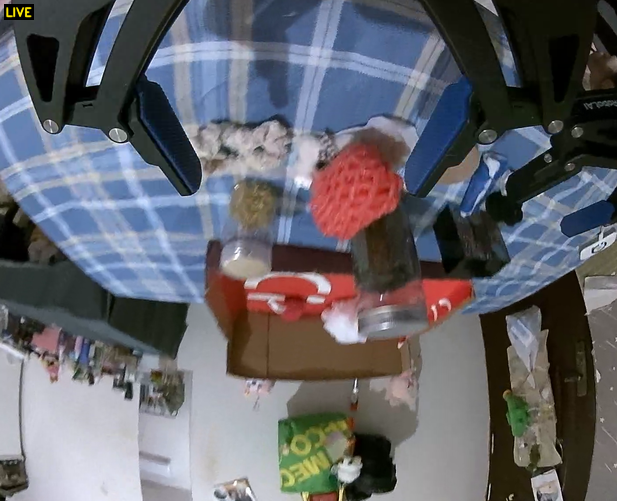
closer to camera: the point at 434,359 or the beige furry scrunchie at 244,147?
The beige furry scrunchie at 244,147

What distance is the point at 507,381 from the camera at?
1.152 metres

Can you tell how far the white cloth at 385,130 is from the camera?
0.180 metres

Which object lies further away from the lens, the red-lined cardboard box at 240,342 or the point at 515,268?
The red-lined cardboard box at 240,342

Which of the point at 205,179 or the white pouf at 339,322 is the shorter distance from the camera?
The point at 205,179

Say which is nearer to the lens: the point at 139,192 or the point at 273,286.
The point at 139,192

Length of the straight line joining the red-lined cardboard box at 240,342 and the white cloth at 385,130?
0.456 metres

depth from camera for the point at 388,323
0.178 metres

